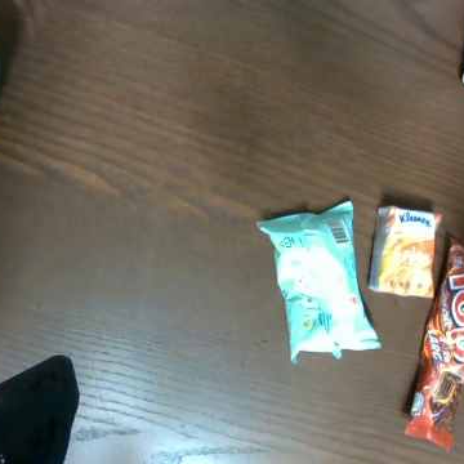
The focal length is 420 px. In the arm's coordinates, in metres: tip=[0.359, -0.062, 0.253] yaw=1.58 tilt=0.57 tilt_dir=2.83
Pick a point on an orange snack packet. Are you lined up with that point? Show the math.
Orange snack packet: at (401, 276)
Where the gripper would land: (210, 298)
Gap right in the picture ≈ 0.155 m
Gap up in the picture ≈ 0.021 m
Picture right, in the arm's axes = (cos(yaw), sin(yaw)) = (cos(1.58), sin(1.58)) = (-0.009, 1.000)
Picture up, in the arm's axes = (-sin(yaw), cos(yaw)) = (-1.000, -0.009)
Move = gap right × picture right + gap up × picture up = 0.155 × (-0.009, 1.000) + 0.021 × (-1.000, -0.009) = (-0.022, 0.155) m
Target = tip + move = (0.359, -0.062) + (-0.022, 0.155) = (0.337, 0.093) m
Distance to move = √((-0.022)² + 0.155²) = 0.157 m
Lined up (within 0.02 m)? 0.157 ≥ 0.02, so no
